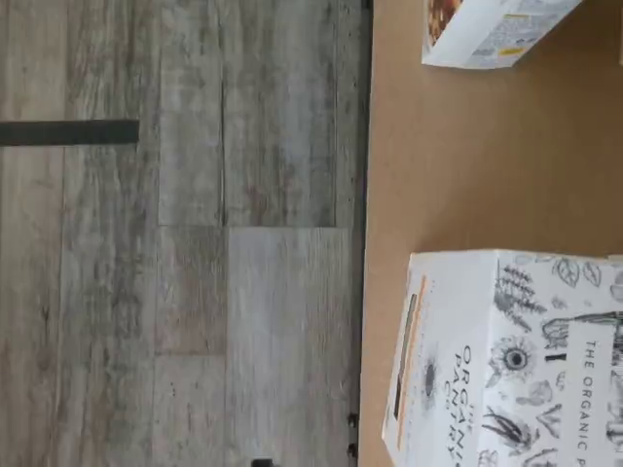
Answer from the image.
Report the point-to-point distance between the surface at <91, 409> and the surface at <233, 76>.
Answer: 10.7 inches
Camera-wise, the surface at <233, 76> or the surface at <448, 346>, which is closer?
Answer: the surface at <448, 346>
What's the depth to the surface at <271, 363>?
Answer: 17.6 inches
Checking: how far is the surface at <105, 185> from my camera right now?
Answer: 17.6 inches
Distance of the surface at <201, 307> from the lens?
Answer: 17.5 inches
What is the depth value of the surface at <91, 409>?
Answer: 17.4 inches
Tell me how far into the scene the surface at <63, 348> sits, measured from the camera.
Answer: 17.4 inches
